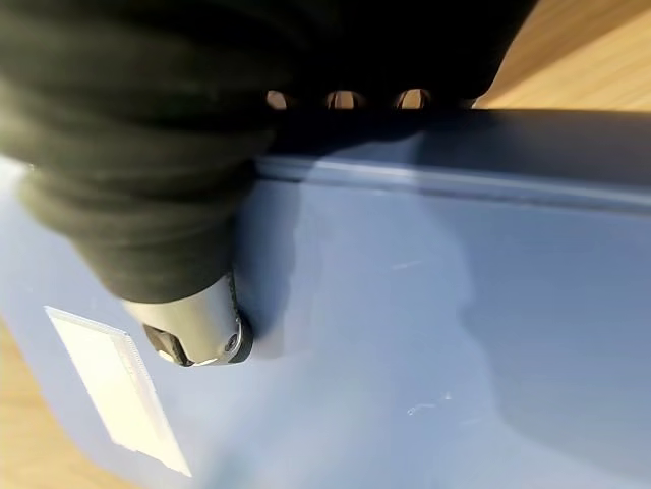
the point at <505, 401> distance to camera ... 4 in
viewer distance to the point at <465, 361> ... 3 in
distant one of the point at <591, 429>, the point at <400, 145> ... the point at <591, 429>
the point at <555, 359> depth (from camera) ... 3 in
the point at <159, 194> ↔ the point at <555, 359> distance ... 4 in
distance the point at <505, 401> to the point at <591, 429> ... 1 in
